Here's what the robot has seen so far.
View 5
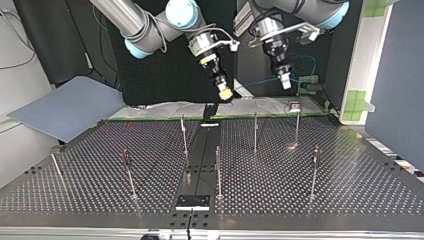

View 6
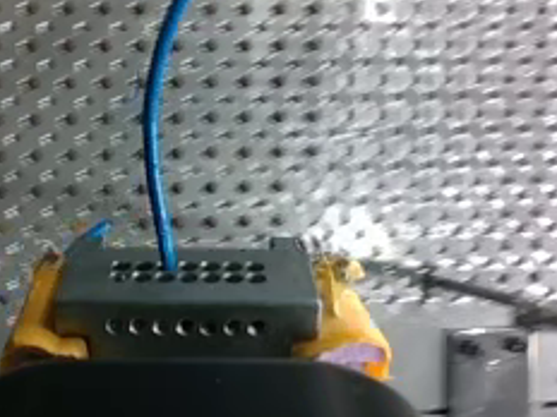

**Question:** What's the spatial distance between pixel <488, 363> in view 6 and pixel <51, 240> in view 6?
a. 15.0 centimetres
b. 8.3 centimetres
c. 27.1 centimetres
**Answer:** c

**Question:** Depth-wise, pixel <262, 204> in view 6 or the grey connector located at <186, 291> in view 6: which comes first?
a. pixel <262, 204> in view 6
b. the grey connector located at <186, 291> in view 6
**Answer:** b

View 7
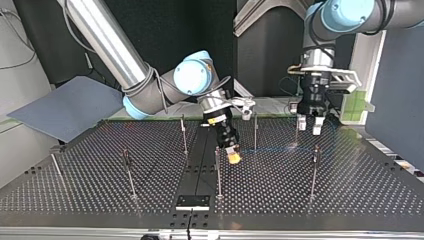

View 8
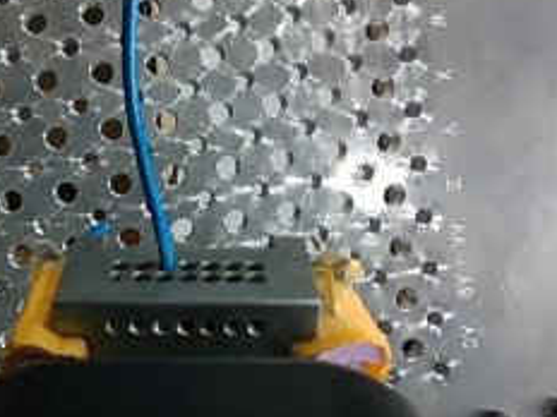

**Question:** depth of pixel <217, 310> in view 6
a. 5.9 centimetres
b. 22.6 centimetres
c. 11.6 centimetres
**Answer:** c

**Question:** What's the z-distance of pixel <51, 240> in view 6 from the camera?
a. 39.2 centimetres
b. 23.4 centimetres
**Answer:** a

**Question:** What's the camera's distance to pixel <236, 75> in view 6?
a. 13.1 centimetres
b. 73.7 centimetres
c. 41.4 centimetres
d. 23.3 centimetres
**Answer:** c

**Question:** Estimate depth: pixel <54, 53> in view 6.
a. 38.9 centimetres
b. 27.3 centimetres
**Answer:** a

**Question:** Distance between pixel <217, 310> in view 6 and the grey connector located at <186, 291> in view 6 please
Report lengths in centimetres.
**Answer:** 0.6 centimetres

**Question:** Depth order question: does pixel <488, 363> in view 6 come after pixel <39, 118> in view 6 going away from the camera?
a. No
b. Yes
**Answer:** b

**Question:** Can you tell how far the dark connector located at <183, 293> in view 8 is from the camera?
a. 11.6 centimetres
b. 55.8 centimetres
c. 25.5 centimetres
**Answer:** a

